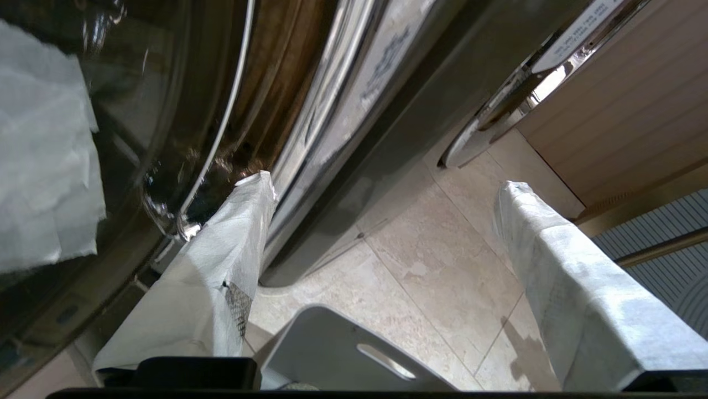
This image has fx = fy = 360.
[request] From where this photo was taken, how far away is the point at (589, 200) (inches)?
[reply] 53.0 inches
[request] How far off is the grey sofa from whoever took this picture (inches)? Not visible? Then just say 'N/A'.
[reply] N/A
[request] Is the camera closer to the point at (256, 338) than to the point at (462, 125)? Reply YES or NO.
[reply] NO
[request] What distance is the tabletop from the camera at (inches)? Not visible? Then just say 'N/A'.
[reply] N/A
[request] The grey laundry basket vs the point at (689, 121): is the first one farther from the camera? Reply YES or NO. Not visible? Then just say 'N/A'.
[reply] NO
